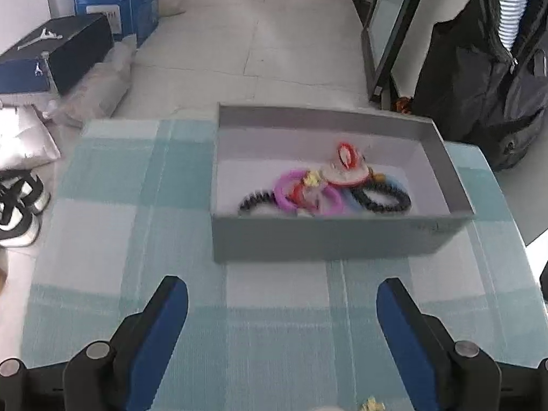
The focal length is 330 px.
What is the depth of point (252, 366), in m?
0.189
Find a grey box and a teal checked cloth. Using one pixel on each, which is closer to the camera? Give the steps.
Grey box: pixel (258, 142), depth: about 26.2 cm
Teal checked cloth: pixel (282, 341), depth: about 20.2 cm
Comparison: 20.2 < 26.2
Closer: teal checked cloth
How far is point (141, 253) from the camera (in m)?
0.219
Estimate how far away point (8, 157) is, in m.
0.664
